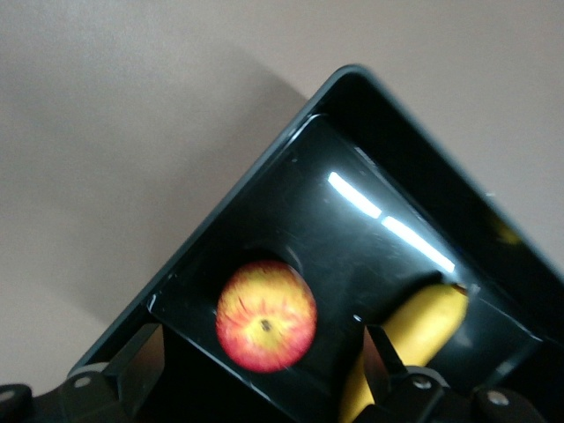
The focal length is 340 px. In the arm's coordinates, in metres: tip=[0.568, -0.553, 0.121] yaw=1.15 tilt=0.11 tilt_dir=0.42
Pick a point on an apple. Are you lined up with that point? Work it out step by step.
Apple: pixel (267, 310)
Spot straight below the gripper: (261, 295)
Offset right in the picture ≈ 0.004 m
Offset up in the picture ≈ -0.010 m
Picture right, in the arm's axes = (cos(yaw), sin(yaw)) = (cos(1.15), sin(1.15)) = (0.408, 0.913)
Picture up, in the arm's axes = (-sin(yaw), cos(yaw)) = (-0.913, 0.408)
Move = offset right × picture right + offset up × picture up = 0.004 × (0.408, 0.913) + (-0.010) × (-0.913, 0.408) = (0.011, 0.000) m
Target = tip + move = (0.568, -0.553) + (0.011, 0.000) = (0.579, -0.553) m
Length of the move = √(0.011² + 0.000²) = 0.011 m
Lined up (within 0.02 m)? 0.011 < 0.02, so yes
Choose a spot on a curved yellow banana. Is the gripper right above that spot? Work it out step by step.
Curved yellow banana: pixel (429, 317)
Spot straight below the gripper: (261, 295)
Offset right in the picture ≈ 0.132 m
Offset up in the picture ≈ -0.037 m
Picture right, in the arm's axes = (cos(yaw), sin(yaw)) = (cos(1.15), sin(1.15)) = (0.408, 0.913)
Picture up, in the arm's axes = (-sin(yaw), cos(yaw)) = (-0.913, 0.408)
Move = offset right × picture right + offset up × picture up = 0.132 × (0.408, 0.913) + (-0.037) × (-0.913, 0.408) = (0.088, 0.105) m
Target = tip + move = (0.568, -0.553) + (0.088, 0.105) = (0.656, -0.448) m
Length of the move = √(0.088² + 0.105²) = 0.137 m
Lined up (within 0.02 m)? 0.137 ≥ 0.02, so no
